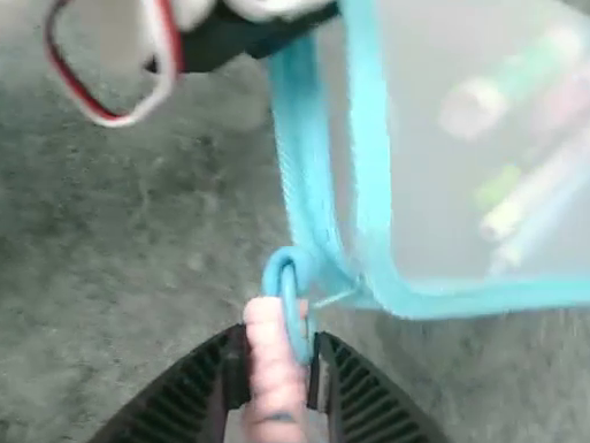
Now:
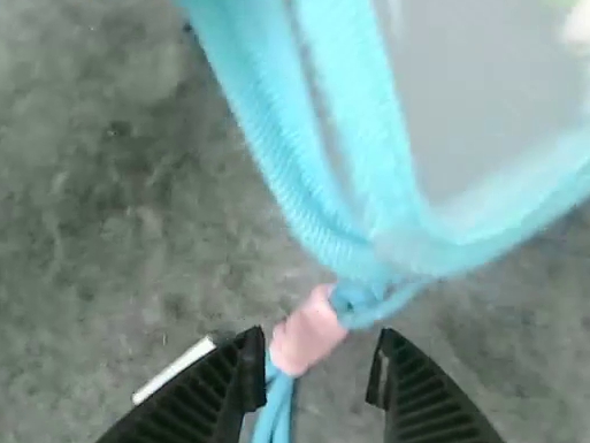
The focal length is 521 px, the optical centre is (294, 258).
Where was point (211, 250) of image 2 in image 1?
[241, 231]
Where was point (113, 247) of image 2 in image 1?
[178, 213]
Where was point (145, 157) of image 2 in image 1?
[217, 161]
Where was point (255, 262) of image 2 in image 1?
[268, 247]
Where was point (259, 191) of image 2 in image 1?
[282, 202]
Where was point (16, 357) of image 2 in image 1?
[90, 271]
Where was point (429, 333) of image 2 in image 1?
[367, 322]
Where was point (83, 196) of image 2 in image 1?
[169, 175]
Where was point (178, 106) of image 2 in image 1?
[246, 136]
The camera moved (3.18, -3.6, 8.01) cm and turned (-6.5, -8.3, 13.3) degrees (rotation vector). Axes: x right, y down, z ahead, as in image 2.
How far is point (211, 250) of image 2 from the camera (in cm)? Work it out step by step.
In image 1: (241, 231)
Lens distortion: small
Without the rotation = (241, 231) rotated by (6.5, 8.3, -13.3) degrees = (304, 176)
Shift in x = 304 - 211 = 93 px
Pixels from centre = 304 - 294 = 10 px
Depth = (focal length × move right - pixels from centre × move ahead) / shift = (521 × 3.18 - 10 × 8.01) / 93 = (1656.78 - 80.1) / 93 = 1576.68 / 93 = 17.0 cm
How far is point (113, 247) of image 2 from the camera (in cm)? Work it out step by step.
In image 1: (178, 213)
Lens distortion: small
Without the rotation = (178, 213) rotated by (6.5, 8.3, -13.3) degrees = (240, 174)
Shift in x = 240 - 113 = 127 px
Pixels from centre = 240 - 294 = -54 px
Depth = (focal length × move right - pixels from centre × move ahead) / shift = (521 × 3.18 - (-54) × 8.01) / 127 = (1656.78 - (-432.54)) / 127 = 2089.32 / 127 = 16.5 cm
